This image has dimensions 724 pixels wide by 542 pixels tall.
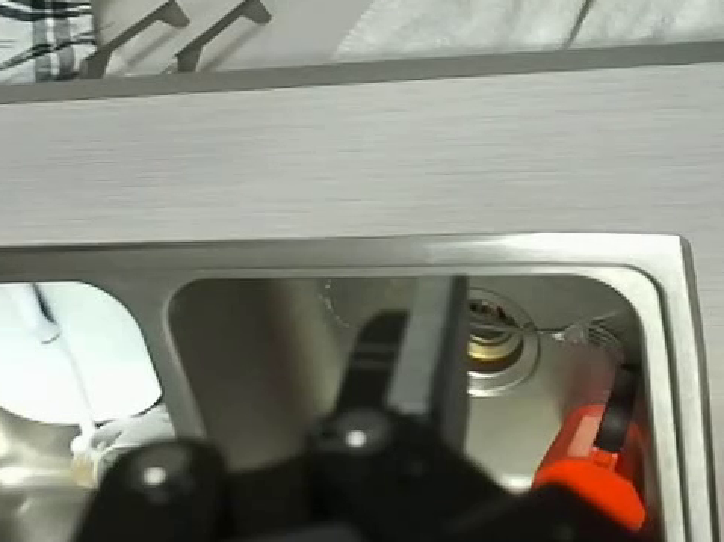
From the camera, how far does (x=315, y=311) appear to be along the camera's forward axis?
3.498 ft

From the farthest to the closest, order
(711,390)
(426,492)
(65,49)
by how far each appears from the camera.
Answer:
1. (65,49)
2. (711,390)
3. (426,492)

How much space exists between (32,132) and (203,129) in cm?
13.8

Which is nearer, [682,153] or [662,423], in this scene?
[682,153]

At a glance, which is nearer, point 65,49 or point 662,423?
point 662,423

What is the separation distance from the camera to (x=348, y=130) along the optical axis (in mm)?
765

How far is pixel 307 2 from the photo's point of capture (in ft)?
3.447

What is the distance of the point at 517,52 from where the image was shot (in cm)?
77.6

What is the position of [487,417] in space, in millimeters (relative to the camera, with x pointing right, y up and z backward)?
(123, -142, -1084)

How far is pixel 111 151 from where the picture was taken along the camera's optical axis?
2.771 feet

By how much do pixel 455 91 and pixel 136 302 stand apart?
0.337m

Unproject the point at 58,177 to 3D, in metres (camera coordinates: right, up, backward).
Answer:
(-0.222, 0.072, -0.875)

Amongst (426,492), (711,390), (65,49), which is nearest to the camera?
(426,492)

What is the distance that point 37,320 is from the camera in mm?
1184

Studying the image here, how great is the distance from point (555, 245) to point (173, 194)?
0.287 metres

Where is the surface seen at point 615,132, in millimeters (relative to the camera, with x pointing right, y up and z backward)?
(163, 89, -695)

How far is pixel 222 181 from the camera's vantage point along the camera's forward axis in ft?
2.709

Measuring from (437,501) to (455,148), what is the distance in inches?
25.47

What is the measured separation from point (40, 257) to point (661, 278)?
0.488m

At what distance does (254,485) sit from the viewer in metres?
0.118

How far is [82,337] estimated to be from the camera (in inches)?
46.40

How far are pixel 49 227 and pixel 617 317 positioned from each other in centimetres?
44.1
